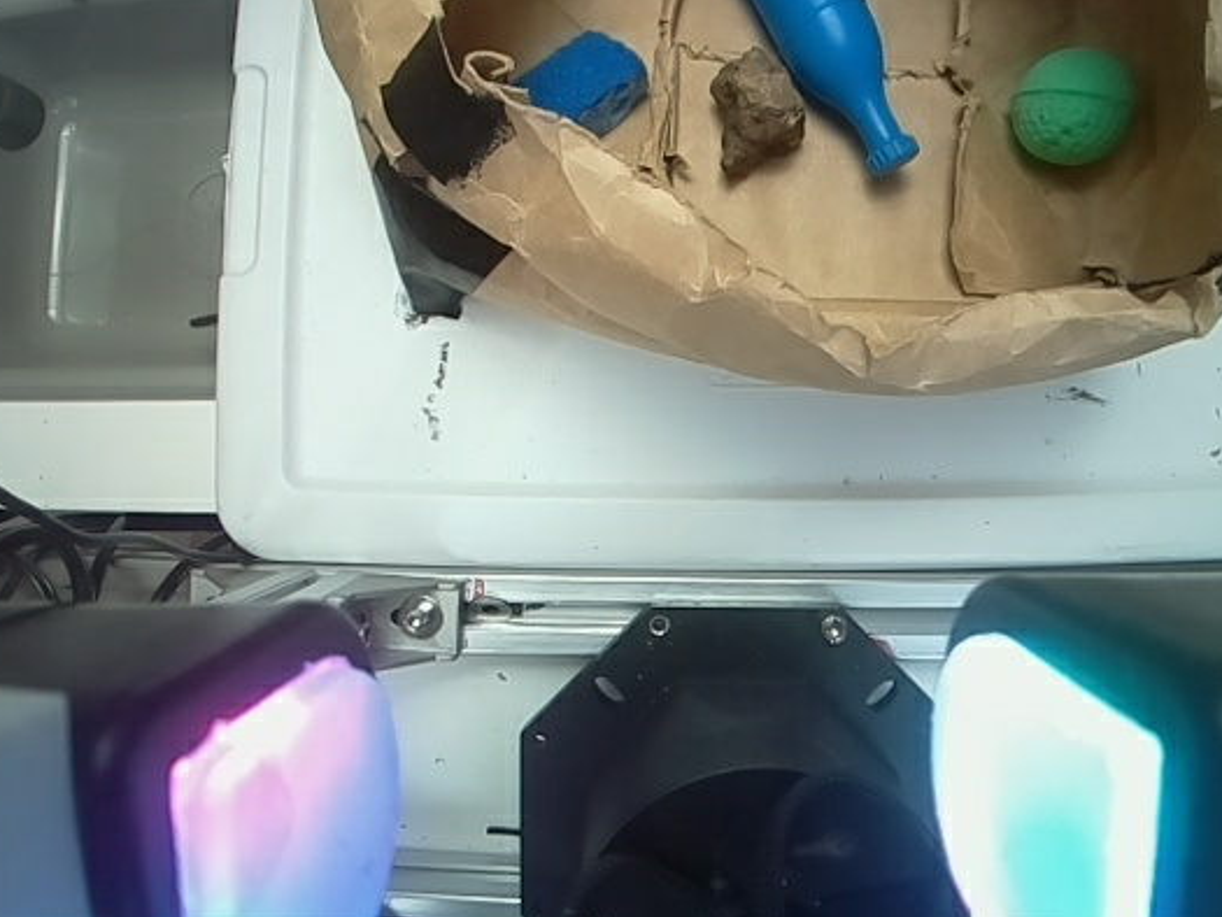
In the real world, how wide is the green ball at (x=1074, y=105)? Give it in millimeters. 40
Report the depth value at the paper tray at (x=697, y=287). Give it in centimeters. 16.0
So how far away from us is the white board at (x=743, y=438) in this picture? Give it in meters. 0.276
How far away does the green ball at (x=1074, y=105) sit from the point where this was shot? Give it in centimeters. 24.5
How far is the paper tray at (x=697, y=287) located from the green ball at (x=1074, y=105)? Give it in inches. 6.8
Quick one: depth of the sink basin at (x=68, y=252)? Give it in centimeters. 36.0
